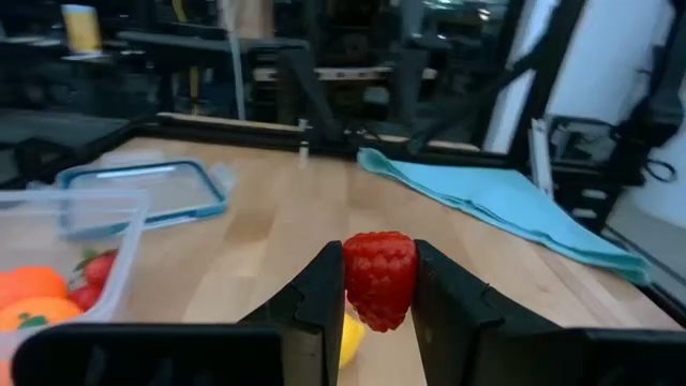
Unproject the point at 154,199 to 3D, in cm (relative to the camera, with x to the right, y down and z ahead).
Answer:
(-23.6, 0.4, 42.6)

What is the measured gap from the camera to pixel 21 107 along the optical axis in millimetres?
3066

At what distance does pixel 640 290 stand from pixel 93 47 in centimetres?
228.2

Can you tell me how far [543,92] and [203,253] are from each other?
61.6 centimetres

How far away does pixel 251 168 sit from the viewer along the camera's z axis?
560mm

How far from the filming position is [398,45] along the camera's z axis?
312 mm

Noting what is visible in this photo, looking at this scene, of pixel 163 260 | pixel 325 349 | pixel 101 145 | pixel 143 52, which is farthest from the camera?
pixel 143 52

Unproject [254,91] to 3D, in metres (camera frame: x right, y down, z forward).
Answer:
(-0.081, -0.093, 0.306)

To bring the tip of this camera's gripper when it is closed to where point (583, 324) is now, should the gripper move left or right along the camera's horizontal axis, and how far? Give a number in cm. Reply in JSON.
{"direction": "right", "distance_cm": 21.5}

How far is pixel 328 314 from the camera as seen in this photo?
6.7 cm

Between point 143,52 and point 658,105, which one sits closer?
point 658,105

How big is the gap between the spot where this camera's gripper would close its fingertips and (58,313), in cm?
21.5

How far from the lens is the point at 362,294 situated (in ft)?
0.304

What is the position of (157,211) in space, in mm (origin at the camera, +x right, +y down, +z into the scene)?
(-219, 17, 400)

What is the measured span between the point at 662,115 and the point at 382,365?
73.1cm

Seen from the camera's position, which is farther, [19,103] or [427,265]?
[19,103]

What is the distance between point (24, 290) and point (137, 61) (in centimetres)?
94.9

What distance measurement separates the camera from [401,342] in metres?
0.281

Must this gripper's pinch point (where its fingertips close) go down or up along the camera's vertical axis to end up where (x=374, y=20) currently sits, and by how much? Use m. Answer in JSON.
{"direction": "up", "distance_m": 0.174}

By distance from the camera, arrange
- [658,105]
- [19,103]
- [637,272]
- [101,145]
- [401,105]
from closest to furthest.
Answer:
[401,105]
[637,272]
[101,145]
[658,105]
[19,103]

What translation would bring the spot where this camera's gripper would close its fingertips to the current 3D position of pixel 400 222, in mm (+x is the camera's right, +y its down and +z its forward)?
(62, 15, 352)

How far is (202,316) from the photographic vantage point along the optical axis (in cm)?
28.0

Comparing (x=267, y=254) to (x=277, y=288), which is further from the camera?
(x=267, y=254)

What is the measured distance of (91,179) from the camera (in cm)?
44.7

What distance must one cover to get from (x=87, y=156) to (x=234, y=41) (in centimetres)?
51.2

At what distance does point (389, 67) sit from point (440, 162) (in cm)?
37.5

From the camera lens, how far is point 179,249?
0.353m
